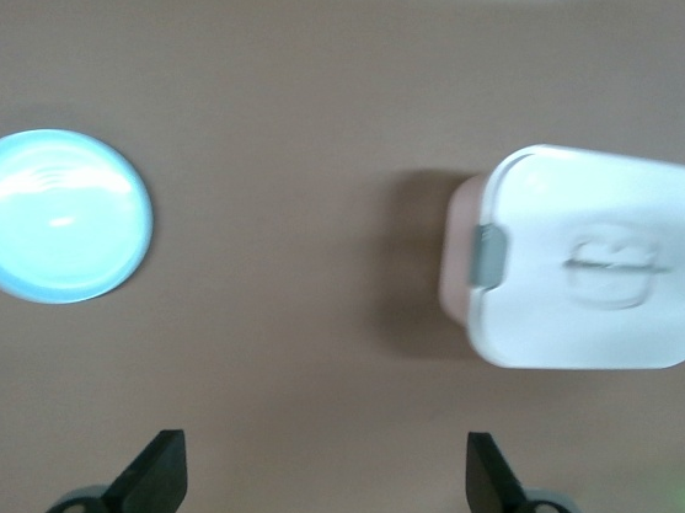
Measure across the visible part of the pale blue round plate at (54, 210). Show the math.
True span: about 18.6 cm
Opposite edges: (55, 129), (55, 303)
Apparent span = 303 - 129 = 174 px
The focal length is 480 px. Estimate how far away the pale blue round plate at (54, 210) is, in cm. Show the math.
Depth = focal length * true span / apparent span = 480 * 18.6 / 174 = 51.3 cm
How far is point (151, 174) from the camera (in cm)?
54.2
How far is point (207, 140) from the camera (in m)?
0.551
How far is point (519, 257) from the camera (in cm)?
49.9
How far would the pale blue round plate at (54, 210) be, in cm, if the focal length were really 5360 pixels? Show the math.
Depth = focal length * true span / apparent span = 5360 * 18.6 / 174 = 573.0 cm
